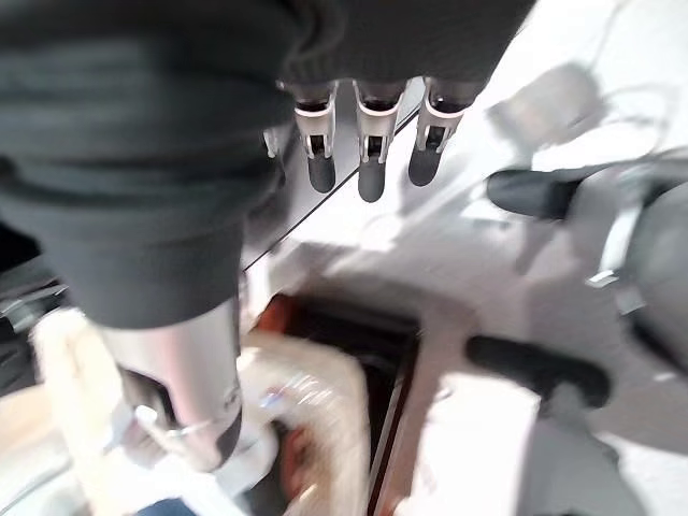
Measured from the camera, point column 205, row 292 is 76 mm away.
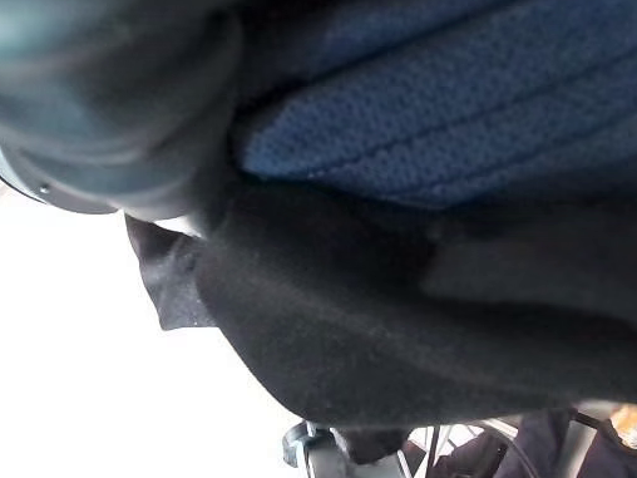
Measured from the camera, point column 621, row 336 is 67 mm away.
